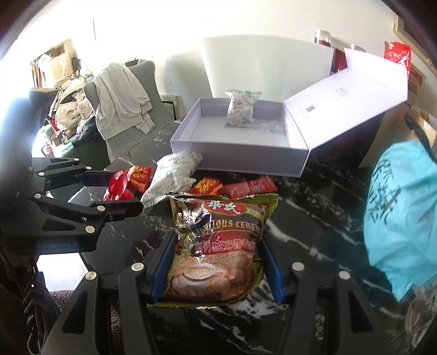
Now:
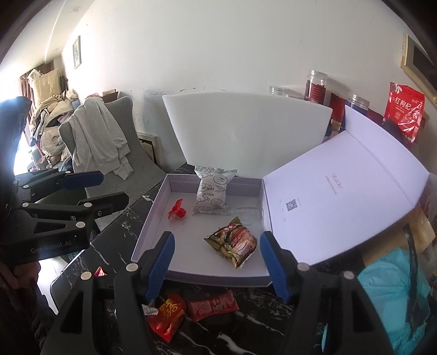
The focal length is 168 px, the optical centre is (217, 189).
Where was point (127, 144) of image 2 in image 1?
[150, 101]
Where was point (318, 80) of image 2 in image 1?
[323, 37]
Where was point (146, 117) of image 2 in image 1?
[168, 79]
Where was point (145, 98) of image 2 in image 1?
[167, 62]
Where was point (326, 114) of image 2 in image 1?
[330, 53]
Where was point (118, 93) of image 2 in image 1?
[138, 60]
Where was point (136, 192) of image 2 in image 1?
hidden
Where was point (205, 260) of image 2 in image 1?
hidden
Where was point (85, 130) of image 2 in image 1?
[109, 88]
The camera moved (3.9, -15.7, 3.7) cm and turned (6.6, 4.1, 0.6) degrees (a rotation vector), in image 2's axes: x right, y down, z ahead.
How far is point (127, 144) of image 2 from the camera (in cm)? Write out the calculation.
Match in image 1: (150, 101)
Lens distortion: too large to triangulate
Depth by eye ≈ 81.3 cm
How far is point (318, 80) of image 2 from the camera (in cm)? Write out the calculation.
Match in image 1: (323, 37)
Lens distortion: too large to triangulate
Depth by eye ≈ 31.8 cm
